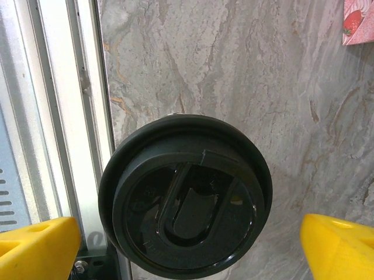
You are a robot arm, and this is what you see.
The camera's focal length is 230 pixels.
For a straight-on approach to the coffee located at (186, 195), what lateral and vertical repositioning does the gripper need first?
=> 0.002m to the left and 0.006m up.
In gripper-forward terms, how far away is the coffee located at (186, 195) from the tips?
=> 0.012m.
